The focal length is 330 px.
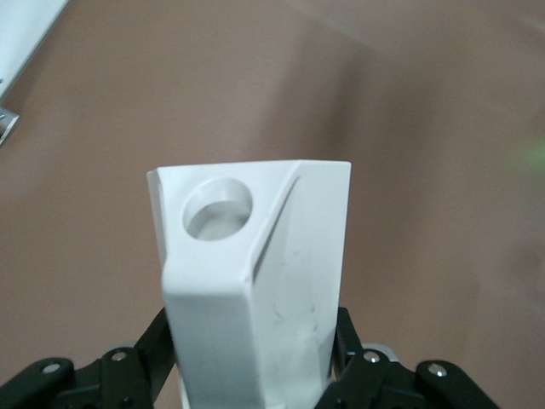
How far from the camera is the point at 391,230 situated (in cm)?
57.8

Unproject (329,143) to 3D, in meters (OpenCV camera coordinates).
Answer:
(0.098, -0.115, 0.588)

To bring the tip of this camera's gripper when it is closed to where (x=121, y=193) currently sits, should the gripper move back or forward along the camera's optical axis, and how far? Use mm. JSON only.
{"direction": "forward", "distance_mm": 350}

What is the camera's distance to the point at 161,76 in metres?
0.56

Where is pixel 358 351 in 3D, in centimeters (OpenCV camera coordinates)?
(3.0, 5.1, 11.6)

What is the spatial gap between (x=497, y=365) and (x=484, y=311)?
91mm

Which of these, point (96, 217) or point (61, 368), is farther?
point (96, 217)

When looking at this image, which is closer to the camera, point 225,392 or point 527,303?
point 225,392

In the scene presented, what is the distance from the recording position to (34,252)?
480 mm

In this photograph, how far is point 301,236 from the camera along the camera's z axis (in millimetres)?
120

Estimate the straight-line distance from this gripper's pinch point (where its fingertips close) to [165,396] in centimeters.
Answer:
40.4

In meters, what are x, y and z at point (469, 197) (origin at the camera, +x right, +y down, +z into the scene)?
(0.365, -0.021, 0.616)

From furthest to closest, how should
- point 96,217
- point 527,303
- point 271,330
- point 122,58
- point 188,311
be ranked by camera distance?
1. point 527,303
2. point 122,58
3. point 96,217
4. point 271,330
5. point 188,311

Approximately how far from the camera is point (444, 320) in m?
0.56

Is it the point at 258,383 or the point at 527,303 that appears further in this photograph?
the point at 527,303

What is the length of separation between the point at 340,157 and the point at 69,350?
0.52 metres

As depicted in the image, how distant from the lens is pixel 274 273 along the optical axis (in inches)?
4.46

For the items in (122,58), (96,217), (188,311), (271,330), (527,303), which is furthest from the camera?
(527,303)

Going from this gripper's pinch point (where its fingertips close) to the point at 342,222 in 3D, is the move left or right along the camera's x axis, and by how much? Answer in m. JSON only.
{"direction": "right", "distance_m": 0.038}

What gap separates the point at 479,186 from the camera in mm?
624

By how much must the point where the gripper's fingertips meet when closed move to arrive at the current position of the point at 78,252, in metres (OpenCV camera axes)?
(-0.283, 0.004, 0.325)

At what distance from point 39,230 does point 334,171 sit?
1.705 feet

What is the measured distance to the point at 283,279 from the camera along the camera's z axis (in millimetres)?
117

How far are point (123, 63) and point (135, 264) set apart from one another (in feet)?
1.11

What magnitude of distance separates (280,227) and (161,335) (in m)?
0.07

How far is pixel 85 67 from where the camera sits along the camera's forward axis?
54.2cm

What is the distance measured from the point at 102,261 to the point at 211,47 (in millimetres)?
405
